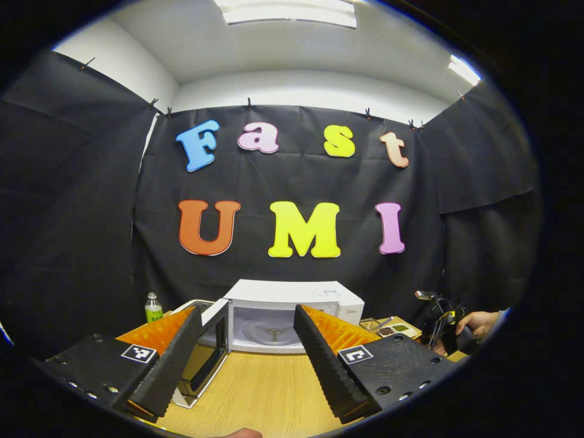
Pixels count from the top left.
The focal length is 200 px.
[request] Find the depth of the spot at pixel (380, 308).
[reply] That's 818 millimetres.
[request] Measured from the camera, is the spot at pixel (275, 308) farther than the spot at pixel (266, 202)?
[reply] Nope
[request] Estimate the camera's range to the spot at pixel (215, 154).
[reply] That's 910 millimetres.
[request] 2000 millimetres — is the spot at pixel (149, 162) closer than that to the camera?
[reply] Yep
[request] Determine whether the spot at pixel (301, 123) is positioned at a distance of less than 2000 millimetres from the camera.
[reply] Yep
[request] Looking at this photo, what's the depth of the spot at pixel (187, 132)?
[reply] That's 898 millimetres.
